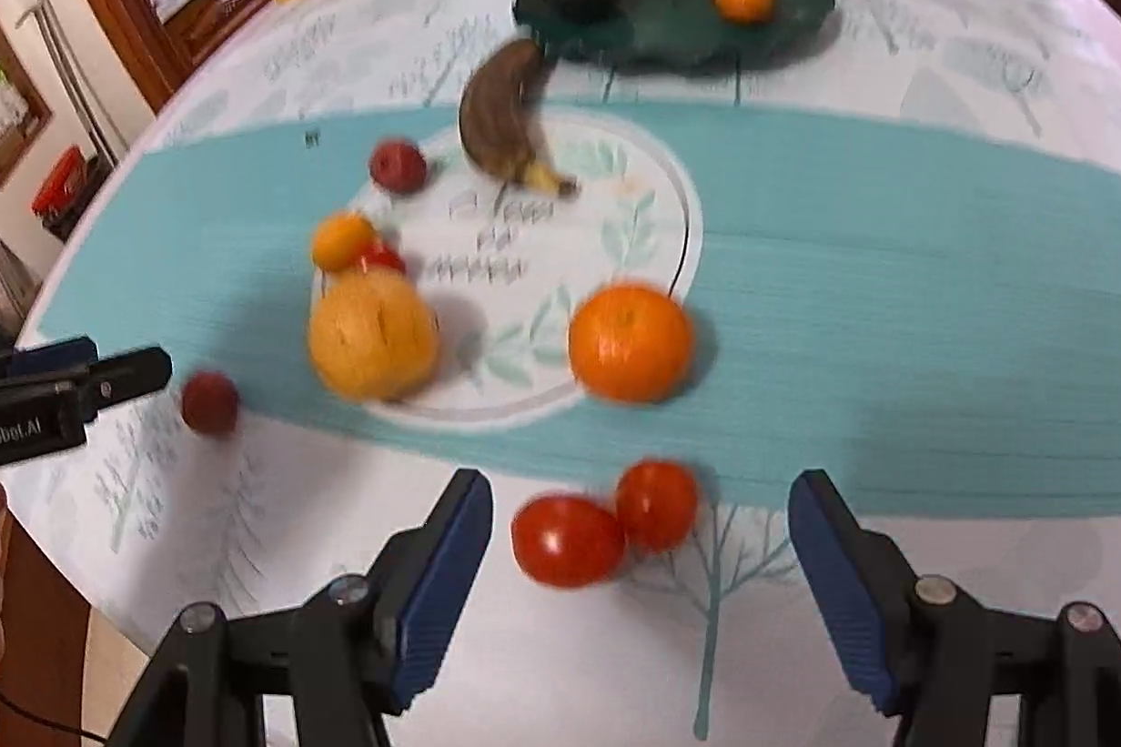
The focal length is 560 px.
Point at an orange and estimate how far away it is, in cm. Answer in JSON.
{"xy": [630, 340], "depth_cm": 18.9}
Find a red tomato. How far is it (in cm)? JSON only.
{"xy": [570, 541], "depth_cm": 16.1}
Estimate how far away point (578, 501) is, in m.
0.170
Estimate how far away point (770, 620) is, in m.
0.166
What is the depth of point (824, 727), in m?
0.143
